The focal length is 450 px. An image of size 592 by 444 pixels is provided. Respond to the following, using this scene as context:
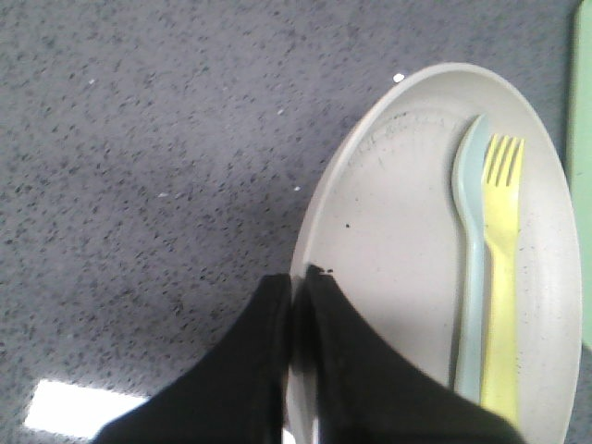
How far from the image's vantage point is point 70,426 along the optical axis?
22.6 centimetres

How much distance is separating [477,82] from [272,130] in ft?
0.434

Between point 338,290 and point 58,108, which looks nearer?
point 338,290

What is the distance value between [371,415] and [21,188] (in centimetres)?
25.1

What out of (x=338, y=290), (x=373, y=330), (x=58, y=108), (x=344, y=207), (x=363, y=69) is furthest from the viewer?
(x=363, y=69)

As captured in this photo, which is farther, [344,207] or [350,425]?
[344,207]

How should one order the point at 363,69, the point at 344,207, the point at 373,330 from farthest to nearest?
the point at 363,69, the point at 344,207, the point at 373,330

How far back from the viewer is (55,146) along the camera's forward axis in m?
0.259

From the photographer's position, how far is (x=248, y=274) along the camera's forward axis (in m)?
0.259

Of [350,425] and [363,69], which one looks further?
[363,69]

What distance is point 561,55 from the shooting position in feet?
1.108

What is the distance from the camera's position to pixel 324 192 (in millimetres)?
134

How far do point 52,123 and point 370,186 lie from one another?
194mm

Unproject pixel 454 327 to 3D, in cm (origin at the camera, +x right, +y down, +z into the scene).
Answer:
(7.3, 5.8, 21.0)

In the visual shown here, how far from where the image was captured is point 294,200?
275 mm

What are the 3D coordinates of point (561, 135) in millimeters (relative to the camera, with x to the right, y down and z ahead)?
(186, -46, 321)

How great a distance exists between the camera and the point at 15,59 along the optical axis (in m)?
0.268

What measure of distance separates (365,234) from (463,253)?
6.8 centimetres

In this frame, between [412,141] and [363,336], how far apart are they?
0.383 ft

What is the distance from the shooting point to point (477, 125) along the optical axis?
203 mm

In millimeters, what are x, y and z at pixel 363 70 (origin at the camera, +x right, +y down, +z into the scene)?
(45, -88, 307)

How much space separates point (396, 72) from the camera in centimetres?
31.1

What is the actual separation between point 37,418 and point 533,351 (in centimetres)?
24.9
